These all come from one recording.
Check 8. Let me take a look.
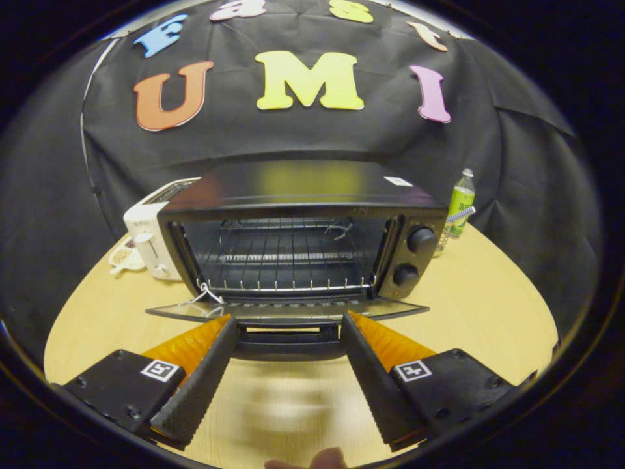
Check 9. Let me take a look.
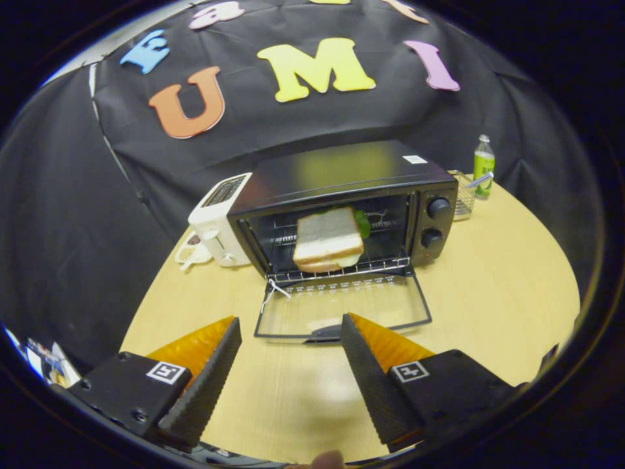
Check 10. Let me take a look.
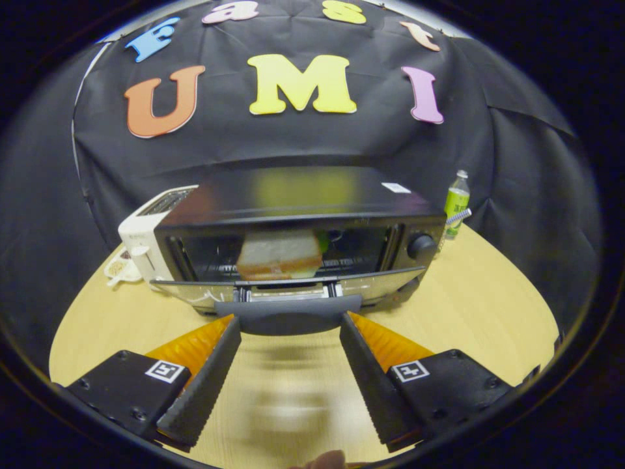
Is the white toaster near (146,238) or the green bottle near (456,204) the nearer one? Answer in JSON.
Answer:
{"estimate": "white toaster"}
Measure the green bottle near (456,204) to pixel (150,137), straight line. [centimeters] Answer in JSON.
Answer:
{"estimate_cm": 90.2}
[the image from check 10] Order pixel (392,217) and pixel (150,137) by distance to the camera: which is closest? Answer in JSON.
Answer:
{"estimate": "pixel (392,217)"}
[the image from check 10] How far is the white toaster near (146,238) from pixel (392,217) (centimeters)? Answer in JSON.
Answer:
{"estimate_cm": 30.8}
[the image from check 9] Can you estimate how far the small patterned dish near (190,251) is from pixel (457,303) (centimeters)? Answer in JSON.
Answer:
{"estimate_cm": 60.1}
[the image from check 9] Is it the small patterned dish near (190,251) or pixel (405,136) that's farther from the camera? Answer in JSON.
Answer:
{"estimate": "pixel (405,136)"}
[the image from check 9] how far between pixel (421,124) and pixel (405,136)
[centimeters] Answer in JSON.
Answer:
{"estimate_cm": 8.8}
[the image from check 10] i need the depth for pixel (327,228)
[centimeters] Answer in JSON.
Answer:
{"estimate_cm": 19.3}
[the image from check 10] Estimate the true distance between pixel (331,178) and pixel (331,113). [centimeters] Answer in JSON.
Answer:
{"estimate_cm": 43.6}
